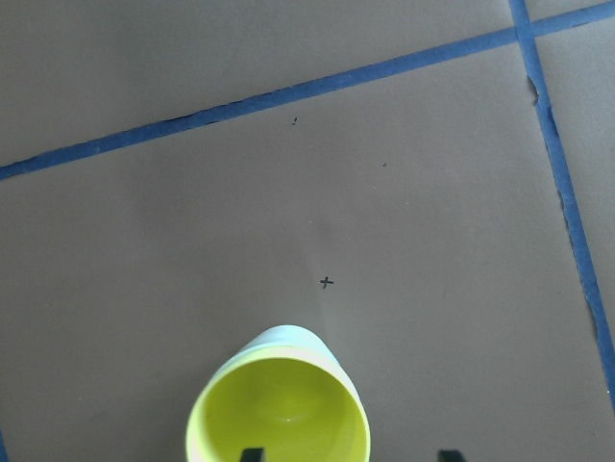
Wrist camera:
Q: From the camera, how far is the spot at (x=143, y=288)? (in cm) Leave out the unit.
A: 28.9
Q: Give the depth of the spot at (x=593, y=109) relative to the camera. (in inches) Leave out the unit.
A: 11.4
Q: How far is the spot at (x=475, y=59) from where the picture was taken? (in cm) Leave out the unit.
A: 28.8
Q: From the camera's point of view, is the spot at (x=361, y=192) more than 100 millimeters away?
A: Yes
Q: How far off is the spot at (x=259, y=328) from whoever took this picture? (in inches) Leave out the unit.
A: 11.4
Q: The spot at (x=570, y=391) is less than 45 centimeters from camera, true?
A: Yes
